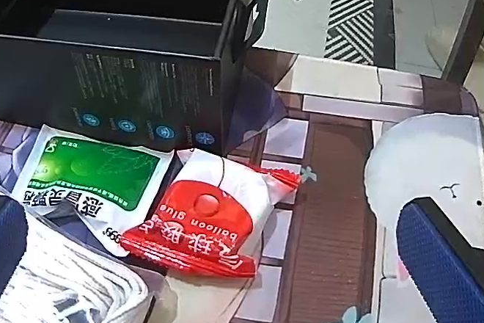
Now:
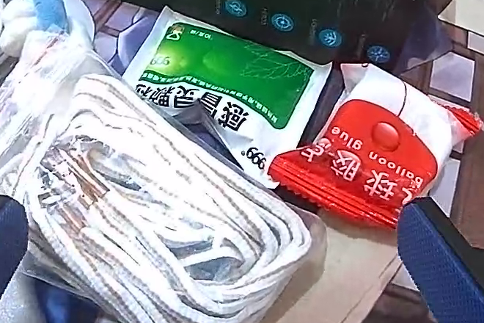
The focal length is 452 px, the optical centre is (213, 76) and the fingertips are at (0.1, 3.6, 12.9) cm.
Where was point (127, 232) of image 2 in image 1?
[17, 297]
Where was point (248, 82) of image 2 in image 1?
[103, 178]
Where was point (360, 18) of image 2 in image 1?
[179, 115]
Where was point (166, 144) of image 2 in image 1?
[36, 235]
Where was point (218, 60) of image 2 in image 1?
[81, 164]
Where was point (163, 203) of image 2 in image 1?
[40, 276]
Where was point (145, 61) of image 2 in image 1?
[30, 172]
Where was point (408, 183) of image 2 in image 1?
[224, 239]
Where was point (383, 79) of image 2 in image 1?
[205, 160]
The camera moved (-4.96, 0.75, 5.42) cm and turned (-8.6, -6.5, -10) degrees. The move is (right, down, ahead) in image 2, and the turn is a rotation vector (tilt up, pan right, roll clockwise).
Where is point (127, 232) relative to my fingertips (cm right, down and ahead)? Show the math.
In image 1: (17, 297)
Lens distortion: too large to triangulate
Depth ≈ 12.2 cm
Right of the camera ≈ -2.5 cm
Down from the camera ≈ 4.5 cm
From the fingertips = (right, down, depth) - fingertips = (-2.5, 4.5, 12.2) - (0.1, 3.6, 12.9) = (-2.6, 0.9, -0.7) cm
Would closing now pinch that exact spot? maybe
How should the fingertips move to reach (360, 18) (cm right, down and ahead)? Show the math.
In image 1: (179, 115)
Lens distortion: small
With the camera's turn undone = (179, 115) rotated by (8.6, 6.5, 10) degrees = (230, 45)
Parallax in x = 230 - 360 = -130 px
Pixels from centre = 230 - 213 = 17 px
Depth = (focal length × move right - pixels from centre × move ahead) / parallax = (452 × (-4.96) - 17 × 5.42) / (-130) = (-2241.92 - 92.14) / (-130) = -2334.06 / (-130) = 18.0 cm
Right of the camera ≈ 6.1 cm
Down from the camera ≈ -2.4 cm
From the fingertips = (right, down, depth) - fingertips = (6.1, -2.4, 18.0) - (0.1, 3.6, 12.9) = (6.0, -6.0, 5.1) cm
Would closing now pinch that exact spot? no
